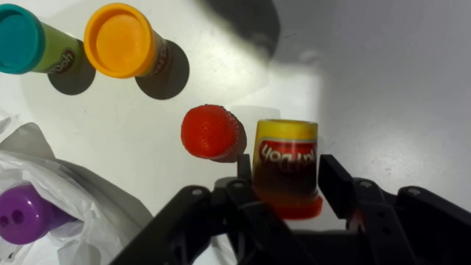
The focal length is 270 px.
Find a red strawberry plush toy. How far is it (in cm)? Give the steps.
Location: (210, 130)
Edge pixels: (181, 129), (238, 134)
Size in the image = sqrt((238 - 181)**2 + (134 - 129)**2) = 57 px
Physical size ~ 4.3 cm
Distance from the camera = focal length * physical size / size in the image = 270 * 4.3 / 57 = 20.4 cm
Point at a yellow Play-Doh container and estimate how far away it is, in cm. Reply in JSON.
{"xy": [287, 135], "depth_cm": 14.8}
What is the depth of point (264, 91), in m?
0.23
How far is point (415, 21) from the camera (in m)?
0.20
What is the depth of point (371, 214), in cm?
9.6
